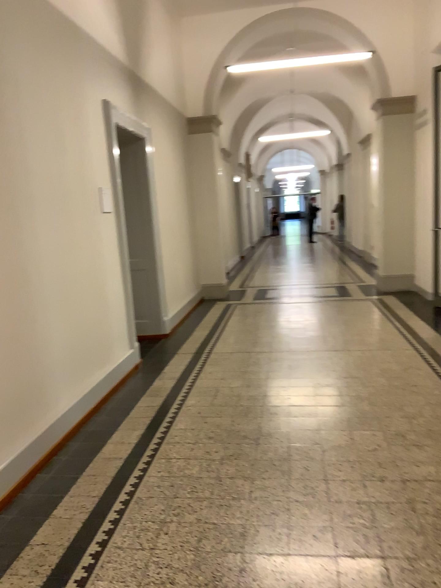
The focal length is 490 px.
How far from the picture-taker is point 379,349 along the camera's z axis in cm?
491

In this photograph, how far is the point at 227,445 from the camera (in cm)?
311

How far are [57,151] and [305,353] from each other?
2929 mm

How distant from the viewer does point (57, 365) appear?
333 centimetres

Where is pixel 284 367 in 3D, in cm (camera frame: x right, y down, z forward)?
(58, 69, 453)

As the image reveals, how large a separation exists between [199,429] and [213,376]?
3.48 feet

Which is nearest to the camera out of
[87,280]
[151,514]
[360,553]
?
[360,553]

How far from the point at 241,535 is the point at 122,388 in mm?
2291

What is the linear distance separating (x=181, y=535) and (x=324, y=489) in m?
0.78

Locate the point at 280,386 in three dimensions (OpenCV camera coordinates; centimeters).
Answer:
(49, 78, 408)

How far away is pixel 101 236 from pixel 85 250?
382mm

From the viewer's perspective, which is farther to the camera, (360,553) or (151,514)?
(151,514)

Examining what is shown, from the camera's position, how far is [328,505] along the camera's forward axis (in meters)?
2.43

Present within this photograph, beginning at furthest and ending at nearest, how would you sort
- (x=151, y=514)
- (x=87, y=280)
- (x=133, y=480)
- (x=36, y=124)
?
(x=87, y=280) > (x=36, y=124) > (x=133, y=480) > (x=151, y=514)

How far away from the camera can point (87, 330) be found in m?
3.84

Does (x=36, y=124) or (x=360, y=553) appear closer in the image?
(x=360, y=553)

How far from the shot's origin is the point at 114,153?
4.63 metres

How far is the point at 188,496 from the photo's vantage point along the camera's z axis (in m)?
2.58

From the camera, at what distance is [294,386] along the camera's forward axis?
4.06 meters

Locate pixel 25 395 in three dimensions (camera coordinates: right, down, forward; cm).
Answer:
(-116, 61, 292)

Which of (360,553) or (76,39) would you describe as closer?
(360,553)

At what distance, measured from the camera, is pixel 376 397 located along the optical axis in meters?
3.73

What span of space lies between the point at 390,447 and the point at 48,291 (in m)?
2.37
